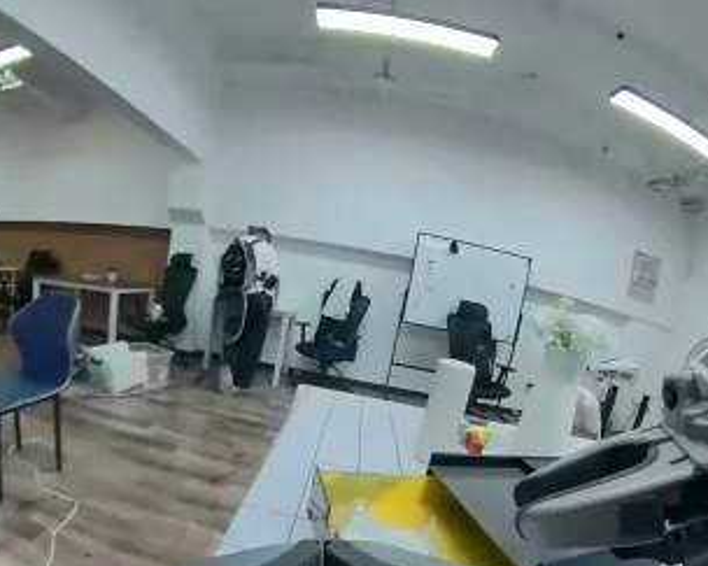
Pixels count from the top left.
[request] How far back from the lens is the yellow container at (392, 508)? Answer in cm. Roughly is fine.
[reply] 36 centimeters
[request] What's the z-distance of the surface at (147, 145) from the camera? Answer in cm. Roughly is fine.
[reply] 382 centimeters
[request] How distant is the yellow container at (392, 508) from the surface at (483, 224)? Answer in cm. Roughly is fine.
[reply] 368 centimeters
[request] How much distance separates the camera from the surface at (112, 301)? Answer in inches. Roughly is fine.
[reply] 122 inches
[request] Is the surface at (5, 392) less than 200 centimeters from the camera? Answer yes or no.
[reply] Yes
